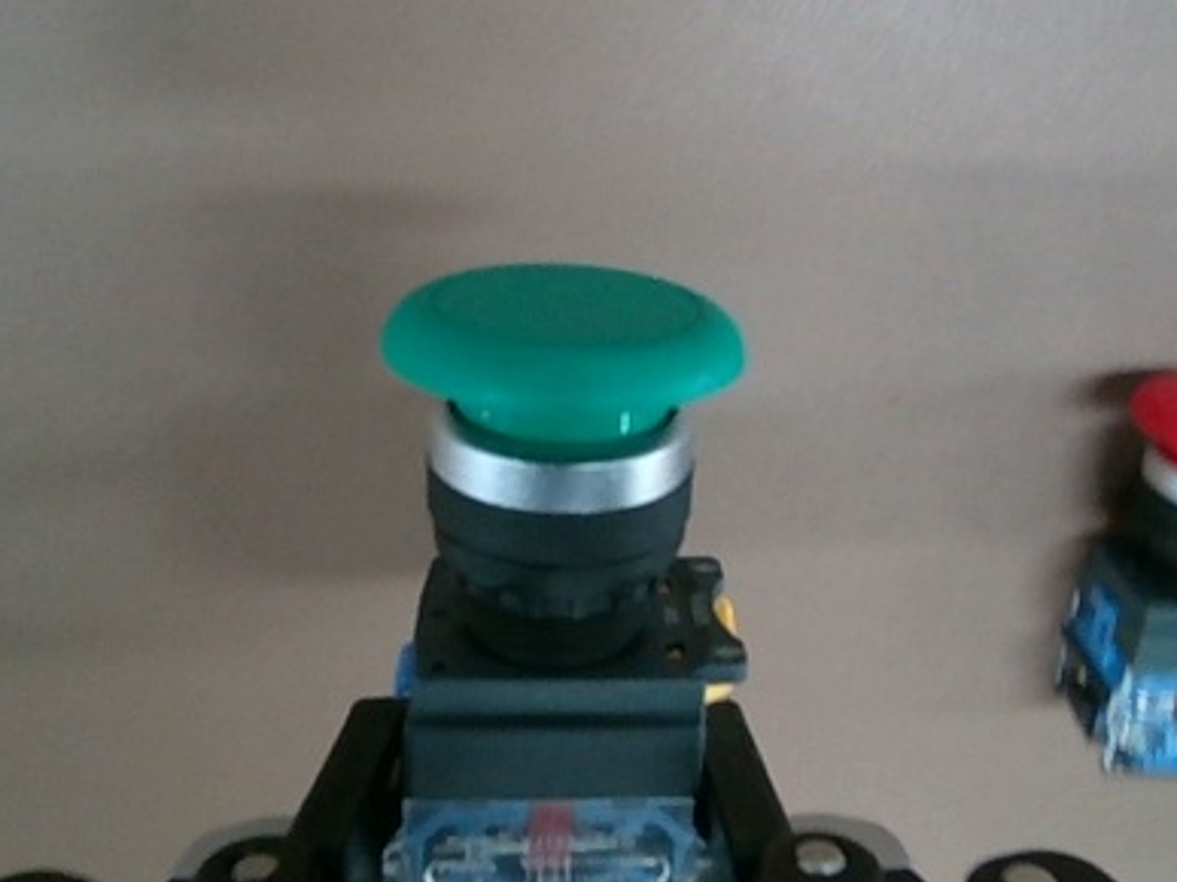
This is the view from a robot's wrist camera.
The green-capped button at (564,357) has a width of 37 mm.
